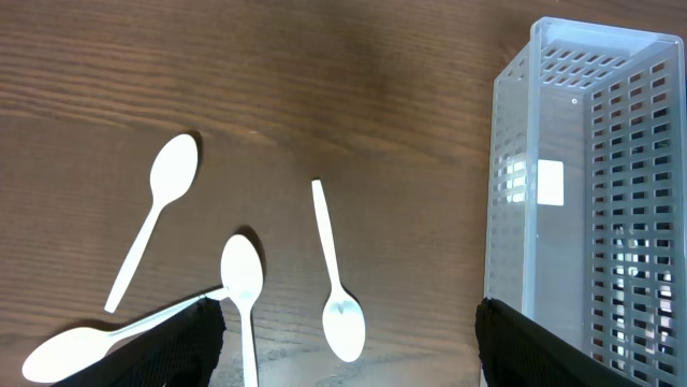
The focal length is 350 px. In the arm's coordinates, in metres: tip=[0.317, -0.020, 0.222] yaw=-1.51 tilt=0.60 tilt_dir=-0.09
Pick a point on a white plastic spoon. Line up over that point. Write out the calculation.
White plastic spoon: at (82, 344)
Spot straight below the gripper: (317, 265)
Error right in the picture ≈ -0.202 m
Error up in the picture ≈ -0.069 m
Picture right, in the arm's axes = (cos(yaw), sin(yaw)) = (cos(-1.51), sin(-1.51)) = (0.061, -0.998)
Picture up, in the arm's axes = (-sin(yaw), cos(yaw)) = (0.998, 0.061)
Move = error right × picture right + error up × picture up = -0.202 × (0.061, -0.998) + (-0.069) × (0.998, 0.061) = (-0.081, 0.197) m
New position = tip + move = (0.317, -0.020) + (-0.081, 0.197) = (0.236, 0.177) m
Length of the move = √((-0.081)² + 0.197²) = 0.213 m
Already lined up (within 0.02 m)? 0.213 ≥ 0.02, so no
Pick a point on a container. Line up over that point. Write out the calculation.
Container: at (585, 221)
Spot straight below the gripper: (317, 265)
Error right in the picture ≈ 0.270 m
Error up in the picture ≈ 0.043 m
Picture right, in the arm's axes = (cos(yaw), sin(yaw)) = (cos(-1.51), sin(-1.51)) = (0.061, -0.998)
Picture up, in the arm's axes = (-sin(yaw), cos(yaw)) = (0.998, 0.061)
Move = error right × picture right + error up × picture up = 0.270 × (0.061, -0.998) + 0.043 × (0.998, 0.061) = (0.059, -0.267) m
New position = tip + move = (0.317, -0.020) + (0.059, -0.267) = (0.376, -0.287) m
Length of the move = √(0.059² + (-0.267)²) = 0.273 m
Already lined up (within 0.02 m)? 0.273 ≥ 0.02, so no
